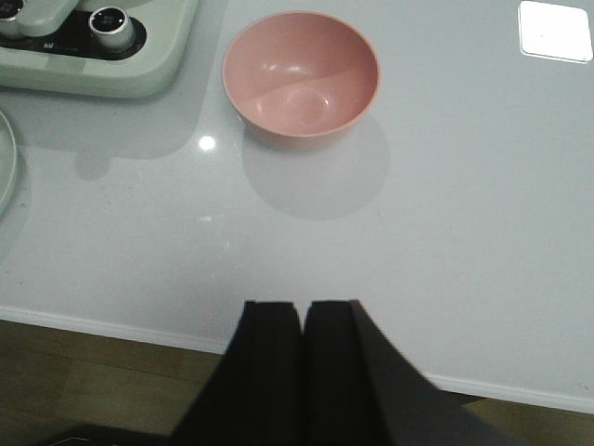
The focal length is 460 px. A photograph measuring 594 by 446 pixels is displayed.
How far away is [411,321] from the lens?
364mm

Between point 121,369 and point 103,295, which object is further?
point 121,369

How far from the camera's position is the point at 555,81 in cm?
46.8

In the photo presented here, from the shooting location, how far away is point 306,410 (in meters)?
0.077

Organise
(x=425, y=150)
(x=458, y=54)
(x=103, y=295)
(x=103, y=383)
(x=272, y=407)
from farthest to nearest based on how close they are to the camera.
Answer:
1. (x=103, y=383)
2. (x=458, y=54)
3. (x=425, y=150)
4. (x=103, y=295)
5. (x=272, y=407)

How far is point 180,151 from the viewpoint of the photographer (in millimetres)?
420

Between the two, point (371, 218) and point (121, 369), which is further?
point (121, 369)

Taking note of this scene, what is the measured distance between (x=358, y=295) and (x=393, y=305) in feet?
0.093

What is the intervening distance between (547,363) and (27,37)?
0.494m

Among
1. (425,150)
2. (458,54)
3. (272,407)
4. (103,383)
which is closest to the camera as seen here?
(272,407)

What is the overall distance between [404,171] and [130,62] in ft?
0.837

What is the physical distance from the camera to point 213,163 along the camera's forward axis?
417mm

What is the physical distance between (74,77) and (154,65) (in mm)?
66

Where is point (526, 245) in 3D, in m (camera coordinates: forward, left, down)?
(0.393, -0.199, 0.028)

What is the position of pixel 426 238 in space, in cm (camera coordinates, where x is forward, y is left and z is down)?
(39.3, -11.4, 2.2)

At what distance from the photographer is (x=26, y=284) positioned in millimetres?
365

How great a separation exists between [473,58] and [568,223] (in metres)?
0.192

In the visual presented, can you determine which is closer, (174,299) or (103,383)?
(174,299)

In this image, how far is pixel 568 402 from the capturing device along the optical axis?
343mm

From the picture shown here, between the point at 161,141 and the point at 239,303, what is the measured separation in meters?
0.169

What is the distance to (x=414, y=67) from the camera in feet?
1.540

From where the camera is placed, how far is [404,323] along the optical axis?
0.363 meters

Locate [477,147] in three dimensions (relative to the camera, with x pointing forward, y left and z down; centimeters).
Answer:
(43.2, -17.3, -6.1)
